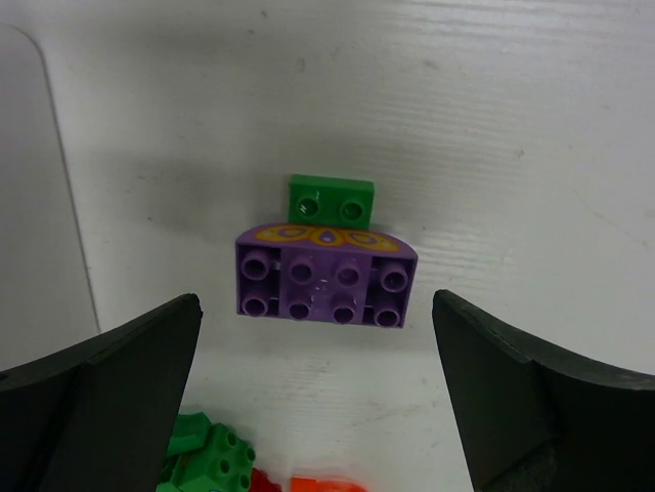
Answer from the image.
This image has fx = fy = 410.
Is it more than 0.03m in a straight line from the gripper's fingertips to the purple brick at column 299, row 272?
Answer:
no
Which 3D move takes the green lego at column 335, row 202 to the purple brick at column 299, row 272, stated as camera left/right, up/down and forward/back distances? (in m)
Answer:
left by 0.013m, down by 0.025m, back by 0.008m
